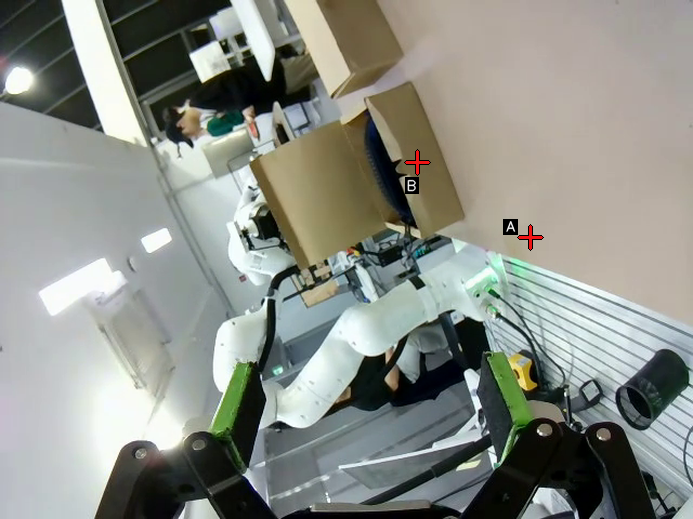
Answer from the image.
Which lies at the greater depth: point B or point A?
Point B
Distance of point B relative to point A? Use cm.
21.3 cm
